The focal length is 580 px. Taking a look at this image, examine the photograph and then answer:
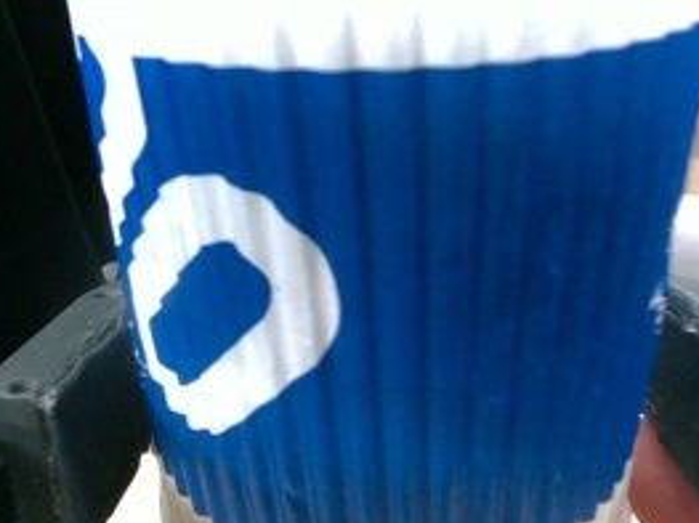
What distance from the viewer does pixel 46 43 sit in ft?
3.61

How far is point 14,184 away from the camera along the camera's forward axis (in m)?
1.08

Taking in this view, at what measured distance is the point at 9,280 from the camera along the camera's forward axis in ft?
3.59

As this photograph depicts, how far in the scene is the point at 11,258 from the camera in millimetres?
1095

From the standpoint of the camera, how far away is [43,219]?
114.8 cm

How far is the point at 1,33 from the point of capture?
1017 millimetres

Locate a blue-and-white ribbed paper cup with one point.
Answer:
(453, 285)

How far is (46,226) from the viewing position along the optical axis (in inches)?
45.45

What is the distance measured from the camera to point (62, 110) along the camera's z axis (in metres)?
1.15
